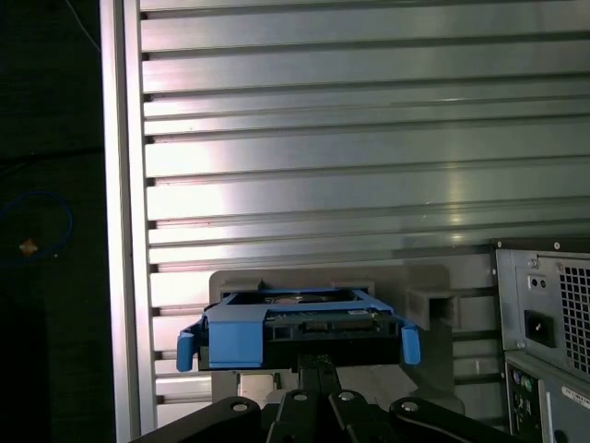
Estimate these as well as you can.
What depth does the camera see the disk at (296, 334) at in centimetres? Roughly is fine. 18 cm
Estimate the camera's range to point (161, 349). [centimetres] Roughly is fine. 33 cm
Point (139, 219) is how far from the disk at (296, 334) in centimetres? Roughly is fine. 22 cm
